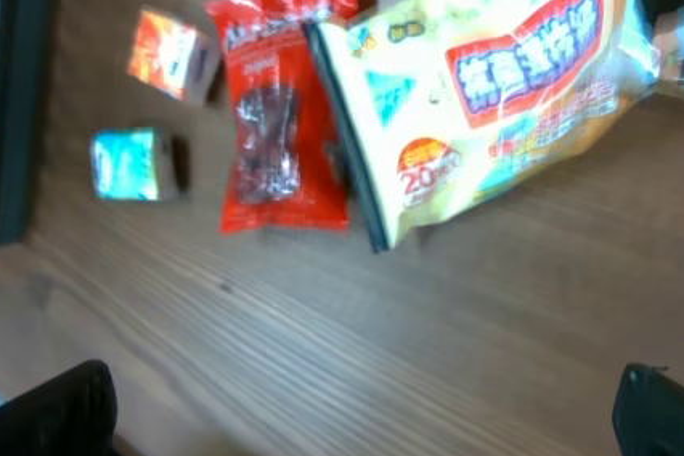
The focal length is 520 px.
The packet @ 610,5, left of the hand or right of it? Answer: Right, that's it.
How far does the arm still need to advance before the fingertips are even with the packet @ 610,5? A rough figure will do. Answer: Looks like 154 mm.
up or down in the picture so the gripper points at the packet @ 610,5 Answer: Head up to aim at the packet @ 610,5.
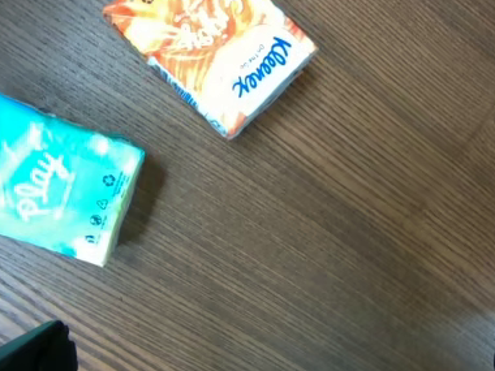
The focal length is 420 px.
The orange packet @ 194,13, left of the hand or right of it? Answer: Left, that's it.
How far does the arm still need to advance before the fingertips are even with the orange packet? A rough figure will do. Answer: Looks like 110 mm.
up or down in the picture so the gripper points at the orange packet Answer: Head up to aim at the orange packet.
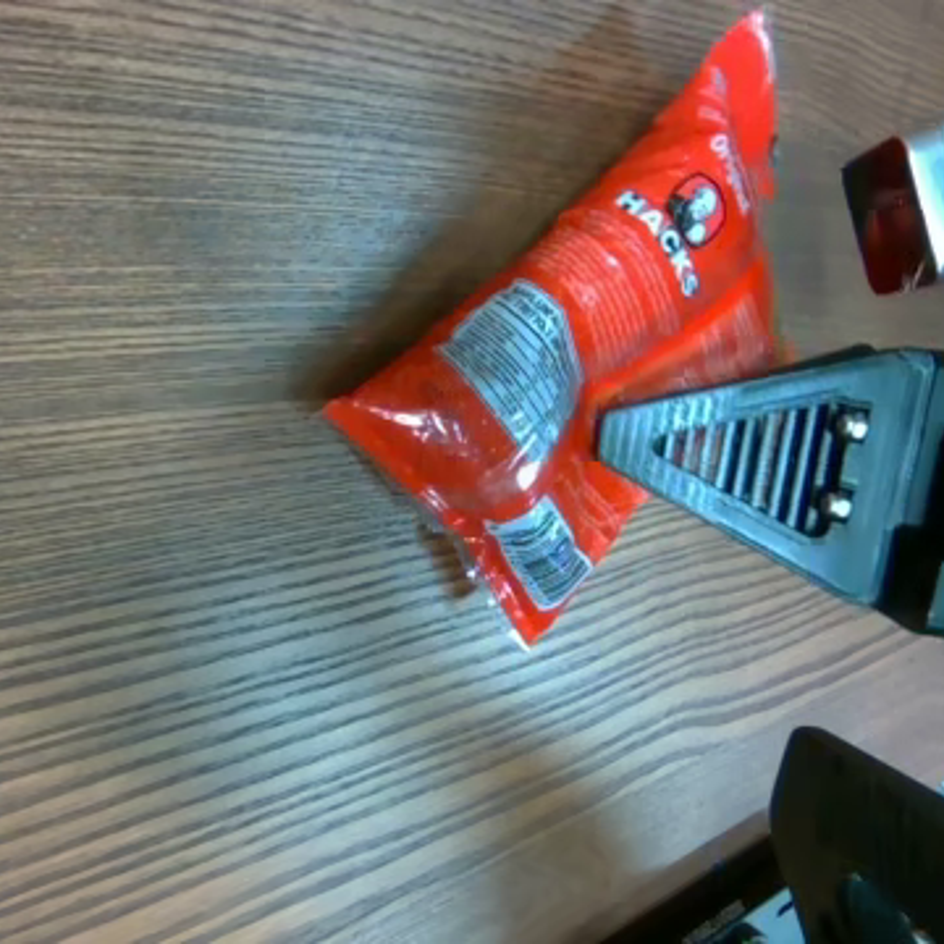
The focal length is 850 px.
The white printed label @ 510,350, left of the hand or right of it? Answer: Right, that's it.
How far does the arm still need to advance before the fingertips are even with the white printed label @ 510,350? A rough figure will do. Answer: Looks like 138 mm.
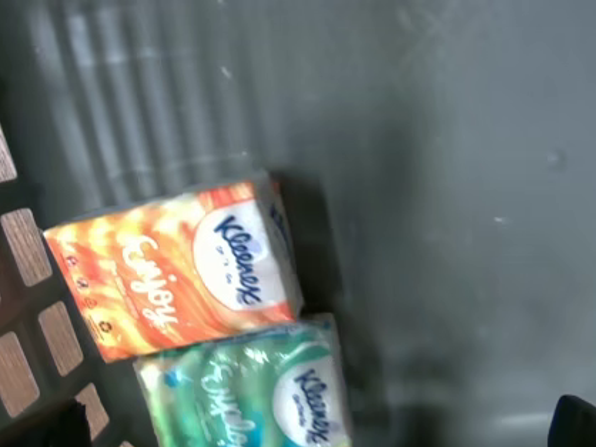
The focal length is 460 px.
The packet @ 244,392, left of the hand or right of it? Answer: Left, that's it.
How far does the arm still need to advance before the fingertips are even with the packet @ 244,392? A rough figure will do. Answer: Looks like 56 mm.
